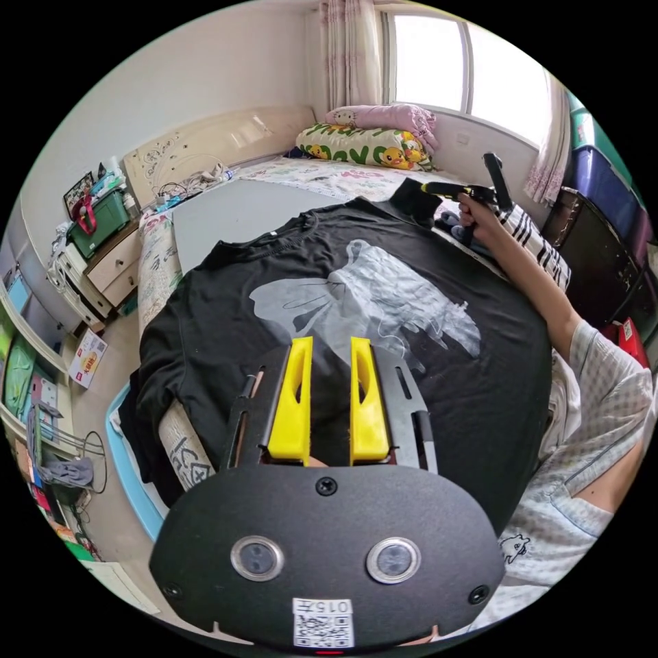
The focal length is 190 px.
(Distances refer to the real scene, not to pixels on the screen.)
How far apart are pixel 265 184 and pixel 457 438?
164.3 centimetres

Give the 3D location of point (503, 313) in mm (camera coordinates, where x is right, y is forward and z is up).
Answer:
(444, 375, 56)

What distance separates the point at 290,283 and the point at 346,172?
1408 millimetres

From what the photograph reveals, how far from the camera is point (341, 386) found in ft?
1.009

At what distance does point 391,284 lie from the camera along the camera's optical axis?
43.0cm

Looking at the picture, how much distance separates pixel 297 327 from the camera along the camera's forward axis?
37.3 cm

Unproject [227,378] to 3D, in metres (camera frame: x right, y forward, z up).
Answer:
(-0.189, 0.321, -0.079)

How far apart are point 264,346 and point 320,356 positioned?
10.9 cm

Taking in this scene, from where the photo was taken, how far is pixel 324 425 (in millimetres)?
279

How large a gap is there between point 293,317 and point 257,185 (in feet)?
4.520

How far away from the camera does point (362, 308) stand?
0.393 meters

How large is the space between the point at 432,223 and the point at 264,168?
206.0cm

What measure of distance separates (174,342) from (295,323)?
314 millimetres

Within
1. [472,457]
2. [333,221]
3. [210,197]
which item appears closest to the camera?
[472,457]

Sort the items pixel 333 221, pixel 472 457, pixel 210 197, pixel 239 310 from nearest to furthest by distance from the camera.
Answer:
pixel 472 457 < pixel 239 310 < pixel 333 221 < pixel 210 197

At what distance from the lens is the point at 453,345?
0.339 m

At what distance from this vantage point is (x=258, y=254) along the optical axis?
519 mm

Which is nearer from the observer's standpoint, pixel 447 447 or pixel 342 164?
pixel 447 447

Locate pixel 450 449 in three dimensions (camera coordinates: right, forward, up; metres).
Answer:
(0.191, 0.239, -0.181)

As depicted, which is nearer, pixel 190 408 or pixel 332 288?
pixel 190 408

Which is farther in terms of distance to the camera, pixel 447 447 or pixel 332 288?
pixel 332 288

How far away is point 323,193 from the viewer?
33.50 inches

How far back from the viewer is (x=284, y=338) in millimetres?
361
